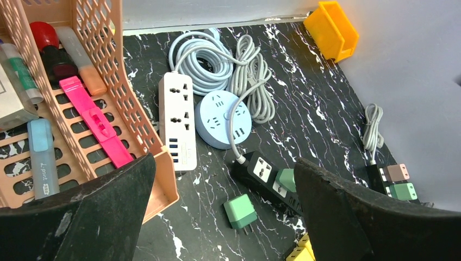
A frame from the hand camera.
Operator: If the camera were rotated 180 degrees about its viewing axis, would the green plug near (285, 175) appear to the left of the gripper?
Robot: yes
Operator: If a strip of tape covers one side edge of the picture far enough to hide the white adapter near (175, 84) but not the green plug, which edge is it on: right or left?
Robot: left
Operator: If you packed items into a bag while scanning the picture left to right, would the white adapter go in after the black power strip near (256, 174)?
Robot: no
Operator: If the photo were rotated 90 degrees clockwise, which would be further left: the white adapter or the green cube near (241, 212)?
Robot: the green cube
